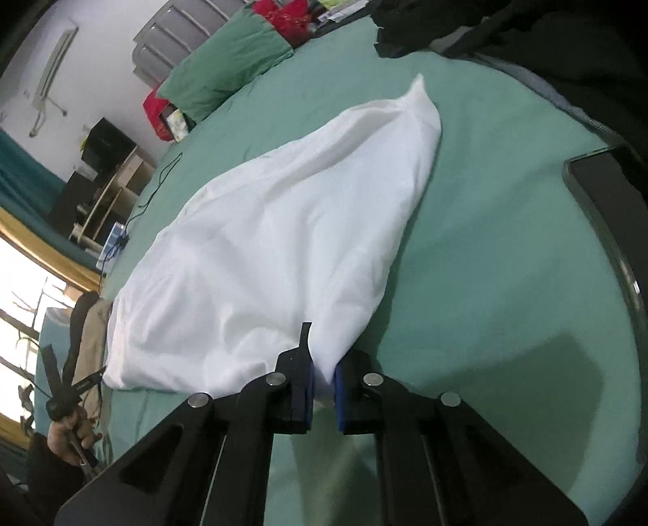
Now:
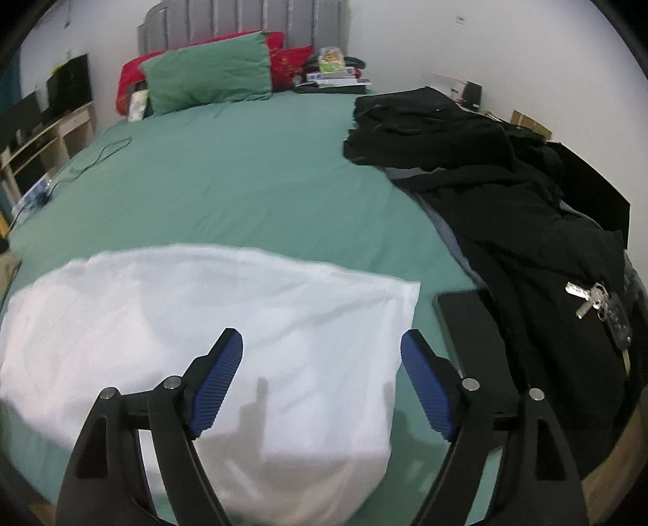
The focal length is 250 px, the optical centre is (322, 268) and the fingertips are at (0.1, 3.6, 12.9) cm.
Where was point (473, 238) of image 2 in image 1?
[573, 78]
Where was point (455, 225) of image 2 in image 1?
[539, 68]
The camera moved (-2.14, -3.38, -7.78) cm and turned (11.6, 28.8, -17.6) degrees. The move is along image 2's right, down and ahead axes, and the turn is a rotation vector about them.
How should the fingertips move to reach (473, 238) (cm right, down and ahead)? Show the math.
Match in image 1: (573, 78)
Lens distortion: too large to triangulate
Depth by eye ~ 26.0 cm
Right of the camera ~ 18.1 cm
Down from the camera ~ -3.5 cm
From the fingertips = (right, down, depth) - fingertips = (18.1, -3.5, 26.0) - (0.1, 3.6, 12.9) = (18.0, -7.1, 13.1) cm
Would the fingertips close on that exact spot? no
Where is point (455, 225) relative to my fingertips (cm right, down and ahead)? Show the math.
Match in image 1: (539, 68)
Lens distortion: too large to triangulate
Depth by eye ~ 28.2 cm
Right of the camera ~ 16.8 cm
Down from the camera ~ -5.5 cm
From the fingertips = (right, down, depth) - fingertips = (16.8, -5.5, 28.2) - (0.1, 3.6, 12.9) = (16.7, -9.1, 15.3) cm
Would the fingertips close on that exact spot? no
